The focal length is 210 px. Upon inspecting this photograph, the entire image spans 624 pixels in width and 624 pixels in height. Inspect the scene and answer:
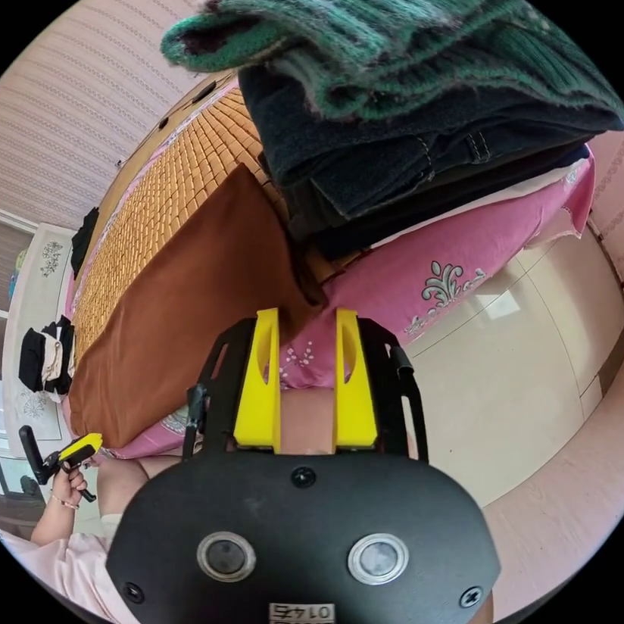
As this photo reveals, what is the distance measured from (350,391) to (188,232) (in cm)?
32.6

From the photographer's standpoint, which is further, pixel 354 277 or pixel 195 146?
pixel 195 146

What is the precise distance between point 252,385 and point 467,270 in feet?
0.853

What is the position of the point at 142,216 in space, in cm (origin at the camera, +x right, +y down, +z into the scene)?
(-54.6, -30.9, 51.1)

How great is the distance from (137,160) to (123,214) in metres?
0.720

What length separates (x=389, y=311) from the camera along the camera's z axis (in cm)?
23.0

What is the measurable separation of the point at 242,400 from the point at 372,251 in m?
0.196

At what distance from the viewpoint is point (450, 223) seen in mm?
190

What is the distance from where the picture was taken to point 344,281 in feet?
0.743

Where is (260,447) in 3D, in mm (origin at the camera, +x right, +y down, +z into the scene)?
(-15, 42, 57)

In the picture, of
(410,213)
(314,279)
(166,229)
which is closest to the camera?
(410,213)

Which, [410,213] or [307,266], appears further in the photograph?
[307,266]

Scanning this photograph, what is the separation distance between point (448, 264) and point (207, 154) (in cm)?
58.8

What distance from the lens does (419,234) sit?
0.655ft

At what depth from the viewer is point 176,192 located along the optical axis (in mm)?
429

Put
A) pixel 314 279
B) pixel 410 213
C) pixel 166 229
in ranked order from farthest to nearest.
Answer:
pixel 166 229
pixel 314 279
pixel 410 213

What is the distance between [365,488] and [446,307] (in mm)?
256

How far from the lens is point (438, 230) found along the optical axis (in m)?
0.195

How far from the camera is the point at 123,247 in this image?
0.547 metres

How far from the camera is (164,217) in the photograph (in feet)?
1.385

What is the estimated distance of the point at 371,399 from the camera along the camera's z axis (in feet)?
0.232

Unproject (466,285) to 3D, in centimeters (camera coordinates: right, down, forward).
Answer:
(19.2, -3.3, 22.3)

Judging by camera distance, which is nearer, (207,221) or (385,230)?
(385,230)
